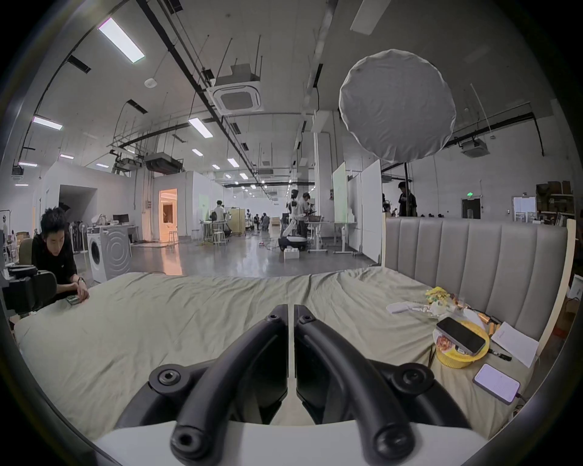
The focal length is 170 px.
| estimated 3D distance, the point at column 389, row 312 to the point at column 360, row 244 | 3.21 m |
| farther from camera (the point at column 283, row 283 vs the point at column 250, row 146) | the point at column 250, row 146 |
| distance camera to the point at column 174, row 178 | 6.07 m |
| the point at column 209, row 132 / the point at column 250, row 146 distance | 3.56 m |
